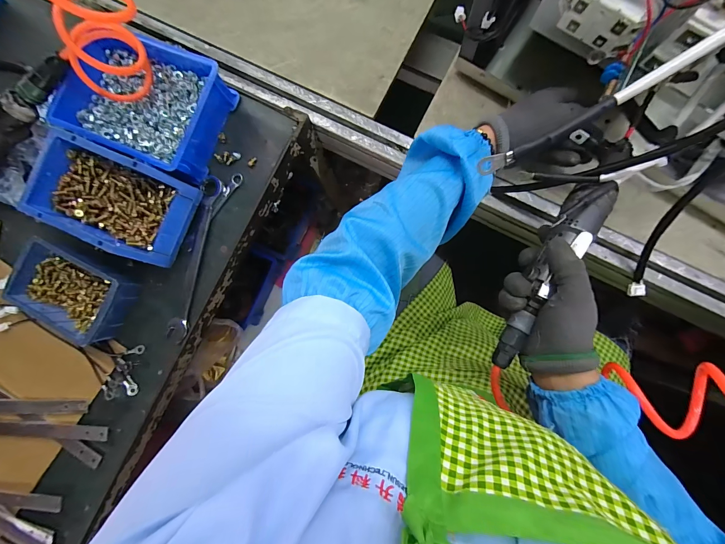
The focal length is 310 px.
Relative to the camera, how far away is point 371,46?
439mm

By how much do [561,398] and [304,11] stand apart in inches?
23.41

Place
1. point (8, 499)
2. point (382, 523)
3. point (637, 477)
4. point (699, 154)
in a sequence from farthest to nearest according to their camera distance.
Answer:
point (8, 499), point (699, 154), point (637, 477), point (382, 523)

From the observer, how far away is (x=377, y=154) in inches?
17.25

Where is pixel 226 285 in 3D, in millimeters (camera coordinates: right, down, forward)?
(-195, 20, 443)

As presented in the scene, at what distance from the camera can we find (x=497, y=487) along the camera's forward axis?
0.623 feet

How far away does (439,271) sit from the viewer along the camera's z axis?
59.9cm

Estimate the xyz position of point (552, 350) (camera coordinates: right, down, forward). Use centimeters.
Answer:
(18.1, 7.4, 29.4)

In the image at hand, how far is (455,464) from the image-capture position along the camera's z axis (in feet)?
0.687

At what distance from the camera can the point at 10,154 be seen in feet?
1.447

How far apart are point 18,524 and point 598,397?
0.780 metres

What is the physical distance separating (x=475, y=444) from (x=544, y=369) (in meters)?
0.124

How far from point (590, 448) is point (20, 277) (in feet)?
2.255

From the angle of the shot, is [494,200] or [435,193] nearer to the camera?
[435,193]

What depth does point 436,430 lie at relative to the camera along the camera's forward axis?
0.227 meters

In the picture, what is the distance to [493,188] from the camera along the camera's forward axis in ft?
1.365

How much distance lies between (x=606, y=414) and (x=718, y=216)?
0.314 m

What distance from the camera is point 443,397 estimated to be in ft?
0.886

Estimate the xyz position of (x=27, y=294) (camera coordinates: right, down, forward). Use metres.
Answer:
(-0.447, 0.029, 0.412)

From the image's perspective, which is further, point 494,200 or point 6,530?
point 6,530

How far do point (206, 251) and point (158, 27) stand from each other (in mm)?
360

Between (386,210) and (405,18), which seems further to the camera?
(405,18)

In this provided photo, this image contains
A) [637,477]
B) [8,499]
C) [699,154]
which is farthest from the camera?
[8,499]
